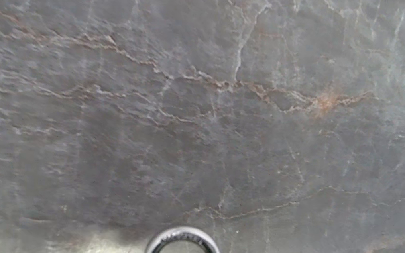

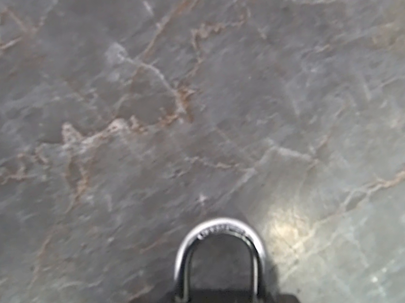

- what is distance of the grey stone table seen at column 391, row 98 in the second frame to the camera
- approximately 98 millimeters
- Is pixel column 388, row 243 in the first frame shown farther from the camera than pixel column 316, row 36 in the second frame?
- yes
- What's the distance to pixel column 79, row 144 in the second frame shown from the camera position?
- approximately 94 millimeters
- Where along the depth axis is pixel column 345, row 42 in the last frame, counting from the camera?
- approximately 95 millimeters
